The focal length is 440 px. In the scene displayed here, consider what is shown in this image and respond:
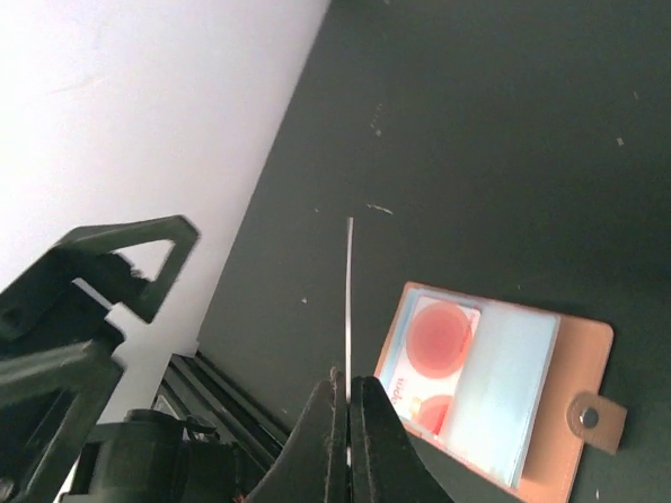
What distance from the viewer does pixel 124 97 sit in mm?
647

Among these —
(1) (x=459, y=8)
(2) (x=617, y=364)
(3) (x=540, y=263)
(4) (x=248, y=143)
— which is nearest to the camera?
(2) (x=617, y=364)

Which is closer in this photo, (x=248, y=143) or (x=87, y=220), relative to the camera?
(x=87, y=220)

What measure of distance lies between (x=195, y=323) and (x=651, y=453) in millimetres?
651

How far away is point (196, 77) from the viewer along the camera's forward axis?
0.702 meters

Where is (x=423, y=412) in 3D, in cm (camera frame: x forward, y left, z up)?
(29.8, -6.0, -10.9)

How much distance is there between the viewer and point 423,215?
0.385 metres

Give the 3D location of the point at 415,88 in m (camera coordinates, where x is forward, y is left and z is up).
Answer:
(0.464, -0.085, 0.172)

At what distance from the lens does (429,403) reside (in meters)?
0.297

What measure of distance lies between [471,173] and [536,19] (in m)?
0.142

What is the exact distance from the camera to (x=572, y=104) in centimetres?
30.9

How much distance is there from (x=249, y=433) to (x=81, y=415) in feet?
1.085

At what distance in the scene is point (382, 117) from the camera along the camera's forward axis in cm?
49.2

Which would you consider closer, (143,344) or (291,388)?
(291,388)

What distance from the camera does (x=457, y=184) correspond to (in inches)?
14.49

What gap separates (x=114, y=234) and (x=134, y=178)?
0.486 m

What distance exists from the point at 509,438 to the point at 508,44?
0.319 m

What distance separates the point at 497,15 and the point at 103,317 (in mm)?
414

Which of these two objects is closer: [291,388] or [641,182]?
[641,182]

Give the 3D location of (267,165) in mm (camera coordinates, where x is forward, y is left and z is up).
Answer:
(700, 107, 137)

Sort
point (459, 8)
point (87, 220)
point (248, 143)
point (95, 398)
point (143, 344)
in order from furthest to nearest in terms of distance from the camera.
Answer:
point (248, 143) → point (143, 344) → point (87, 220) → point (459, 8) → point (95, 398)

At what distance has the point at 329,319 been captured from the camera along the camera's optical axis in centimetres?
43.3

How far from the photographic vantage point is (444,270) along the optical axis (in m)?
0.345
